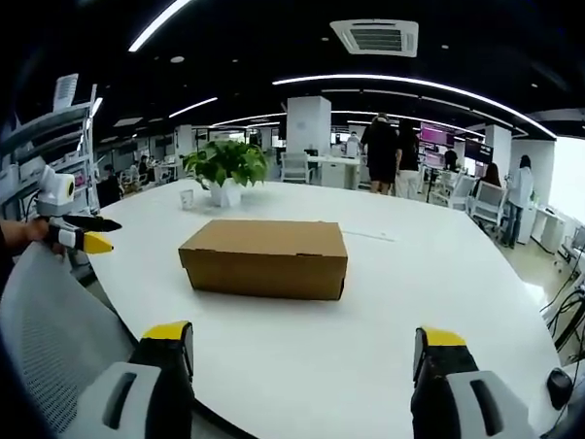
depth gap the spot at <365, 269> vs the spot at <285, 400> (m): 0.26
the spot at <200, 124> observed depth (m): 5.62
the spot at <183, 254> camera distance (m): 0.34
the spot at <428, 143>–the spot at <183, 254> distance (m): 3.56
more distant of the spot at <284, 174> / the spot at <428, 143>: spot at <284, 174>
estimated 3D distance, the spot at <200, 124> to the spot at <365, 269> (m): 6.83
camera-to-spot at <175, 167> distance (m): 4.60
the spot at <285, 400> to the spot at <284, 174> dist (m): 3.54
